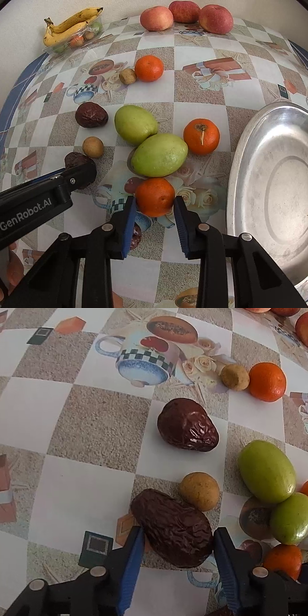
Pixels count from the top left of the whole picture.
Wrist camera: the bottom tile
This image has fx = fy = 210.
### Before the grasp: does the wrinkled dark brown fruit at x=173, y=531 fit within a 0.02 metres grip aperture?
no

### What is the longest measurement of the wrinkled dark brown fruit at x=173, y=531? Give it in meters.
0.056

